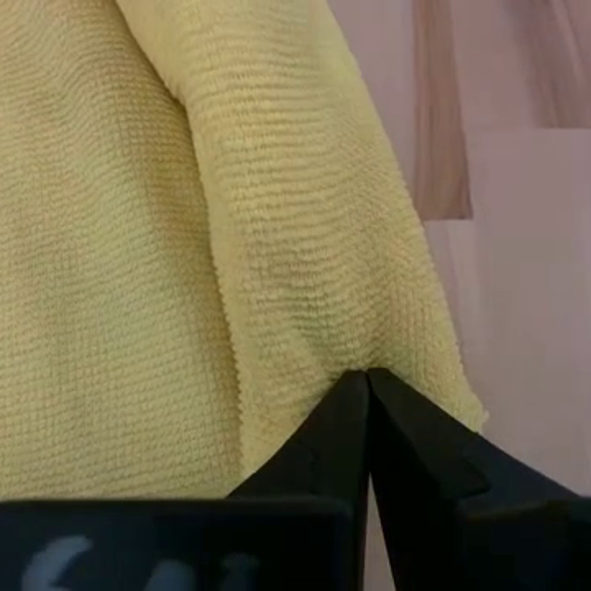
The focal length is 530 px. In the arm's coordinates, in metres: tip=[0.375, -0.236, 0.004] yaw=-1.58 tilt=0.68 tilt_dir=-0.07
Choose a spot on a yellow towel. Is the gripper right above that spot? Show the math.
Yellow towel: at (350, 348)
Spot straight below the gripper: (357, 399)
Offset right in the image: about -0.003 m
Offset up in the image: about 0.008 m
Image right, in the arm's axes = (cos(yaw), sin(yaw)) = (cos(-1.58), sin(-1.58)) = (-0.009, -1.000)
Image up, in the arm's axes = (-sin(yaw), cos(yaw)) = (1.000, -0.009)
Move = offset right * image right + offset up * image up = -0.003 * (-0.009, -1.000) + 0.008 * (1.000, -0.009) = (0.008, 0.003) m
New position = tip + move = (0.375, -0.236) + (0.008, 0.003) = (0.383, -0.233) m
Distance to move = sqrt(0.008^2 + 0.003^2) = 0.009 m
Lined up (within 0.02 m)? 0.009 < 0.02, so yes
